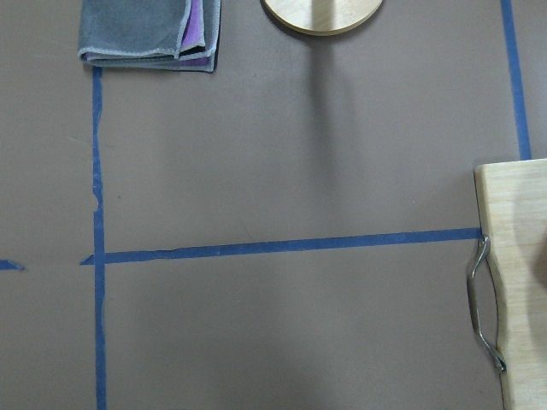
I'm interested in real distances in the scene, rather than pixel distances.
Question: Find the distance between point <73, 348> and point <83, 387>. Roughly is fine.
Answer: 37 mm

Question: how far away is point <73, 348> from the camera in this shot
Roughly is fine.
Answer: 368 mm

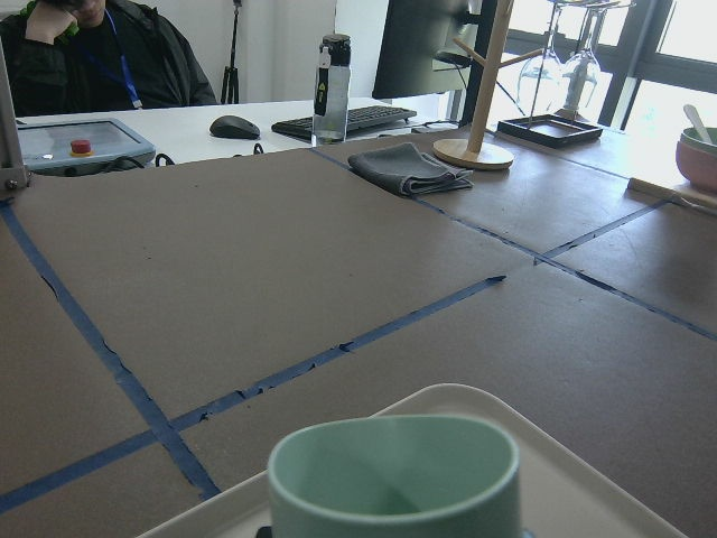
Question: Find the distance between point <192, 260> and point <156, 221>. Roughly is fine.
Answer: 90 mm

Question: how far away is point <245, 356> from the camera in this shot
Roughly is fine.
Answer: 340 mm

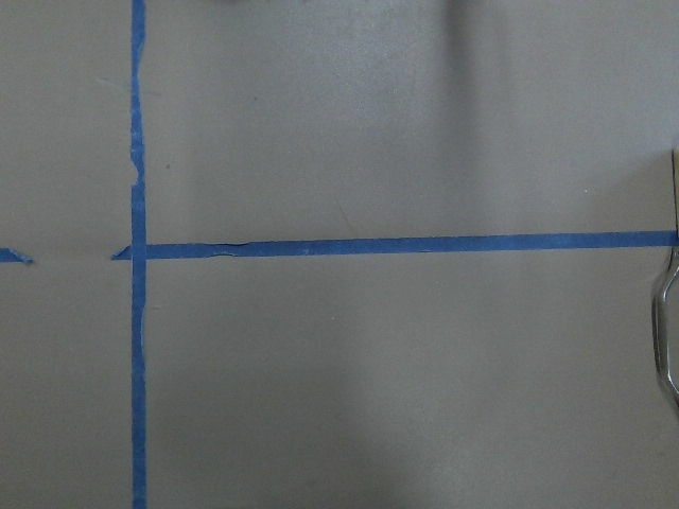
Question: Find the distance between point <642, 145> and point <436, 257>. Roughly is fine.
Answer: 153 mm

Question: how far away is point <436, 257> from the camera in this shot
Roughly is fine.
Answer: 323 mm

